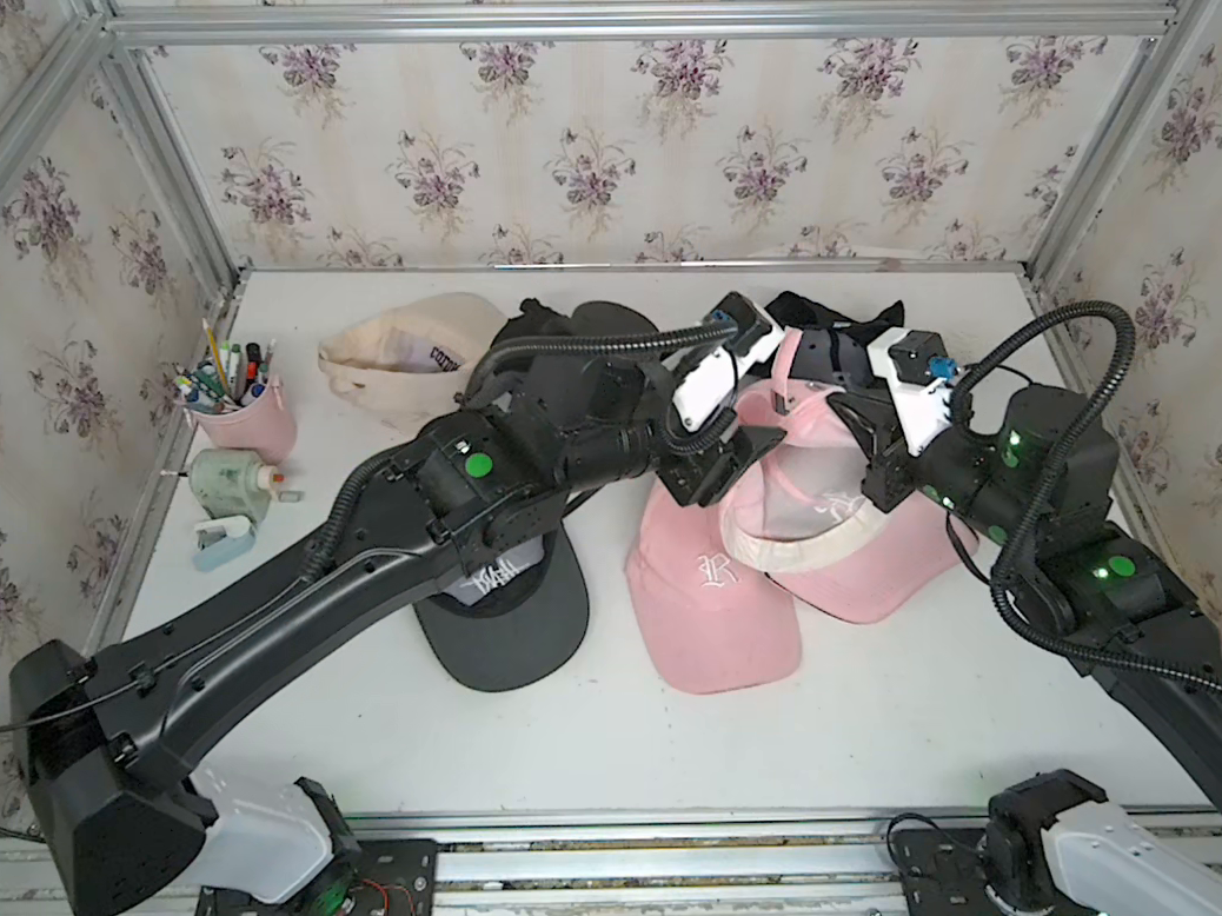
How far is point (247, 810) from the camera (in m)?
0.540
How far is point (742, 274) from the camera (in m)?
1.277
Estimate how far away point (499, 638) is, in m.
0.882
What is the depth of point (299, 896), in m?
0.628
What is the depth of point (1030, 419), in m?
0.558
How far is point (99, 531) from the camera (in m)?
0.980
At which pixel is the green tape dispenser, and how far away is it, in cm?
(231, 484), 92.5 cm
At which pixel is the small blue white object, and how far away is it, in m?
(216, 542), 0.945 m
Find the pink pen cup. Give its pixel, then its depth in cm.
(231, 393), 99.0 cm
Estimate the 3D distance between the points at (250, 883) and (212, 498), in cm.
44.1
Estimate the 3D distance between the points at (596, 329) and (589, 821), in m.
0.537
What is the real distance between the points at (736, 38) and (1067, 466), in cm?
68.2
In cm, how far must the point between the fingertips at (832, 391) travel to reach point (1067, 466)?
22.8
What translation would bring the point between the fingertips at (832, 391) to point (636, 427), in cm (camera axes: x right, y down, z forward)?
-17.5, 1.5, -18.3
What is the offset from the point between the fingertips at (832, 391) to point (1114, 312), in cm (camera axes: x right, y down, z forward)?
11.0, -5.7, -22.7
